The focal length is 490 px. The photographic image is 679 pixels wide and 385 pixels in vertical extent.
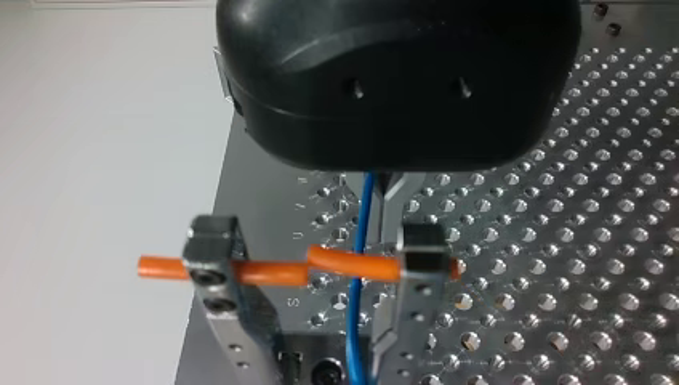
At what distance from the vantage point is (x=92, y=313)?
248mm

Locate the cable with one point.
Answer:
(353, 320)

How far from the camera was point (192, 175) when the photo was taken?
12.07 inches

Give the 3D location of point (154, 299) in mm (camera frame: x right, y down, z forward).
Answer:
(-98, 47, 251)

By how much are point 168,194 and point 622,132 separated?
290 mm

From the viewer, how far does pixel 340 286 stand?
0.800 feet

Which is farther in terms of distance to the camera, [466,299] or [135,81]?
[135,81]

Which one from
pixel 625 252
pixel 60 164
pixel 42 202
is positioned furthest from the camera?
pixel 60 164

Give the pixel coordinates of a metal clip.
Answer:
(420, 254)

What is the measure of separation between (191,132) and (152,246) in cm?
9.5

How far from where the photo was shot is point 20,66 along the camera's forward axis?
1.288 ft

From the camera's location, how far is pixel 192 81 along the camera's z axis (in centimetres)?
37.1

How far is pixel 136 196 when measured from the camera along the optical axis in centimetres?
29.7

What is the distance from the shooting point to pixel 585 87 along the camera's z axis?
341mm

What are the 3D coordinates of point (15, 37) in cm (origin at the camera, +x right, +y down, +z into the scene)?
(-28.9, -14.9, 42.5)

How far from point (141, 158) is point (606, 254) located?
28.2cm

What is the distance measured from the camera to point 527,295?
240 millimetres

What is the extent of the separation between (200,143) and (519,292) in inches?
8.60

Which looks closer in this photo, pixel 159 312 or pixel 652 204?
pixel 159 312
